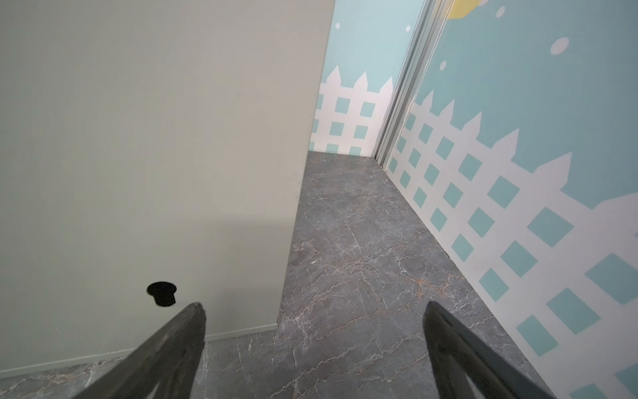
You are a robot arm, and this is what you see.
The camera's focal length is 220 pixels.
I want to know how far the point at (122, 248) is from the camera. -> about 109 millimetres
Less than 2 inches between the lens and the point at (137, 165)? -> no
